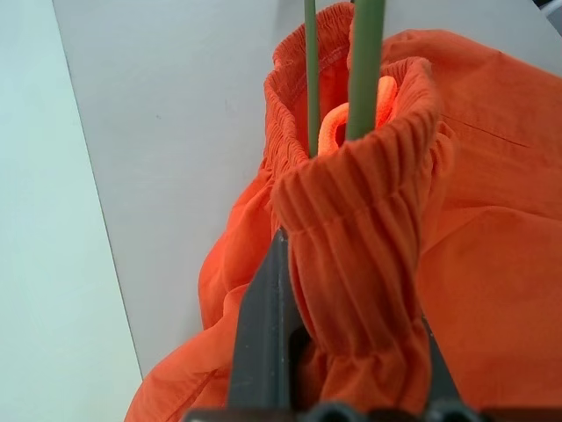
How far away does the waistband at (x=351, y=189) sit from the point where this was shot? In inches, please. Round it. about 3 in
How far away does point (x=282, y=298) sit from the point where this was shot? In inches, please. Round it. about 3 in
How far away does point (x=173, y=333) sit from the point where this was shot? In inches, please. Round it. about 10 in
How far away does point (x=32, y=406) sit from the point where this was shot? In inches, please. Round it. about 10 in
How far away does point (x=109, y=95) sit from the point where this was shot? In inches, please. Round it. about 12 in
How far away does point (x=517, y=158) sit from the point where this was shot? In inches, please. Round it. about 7 in
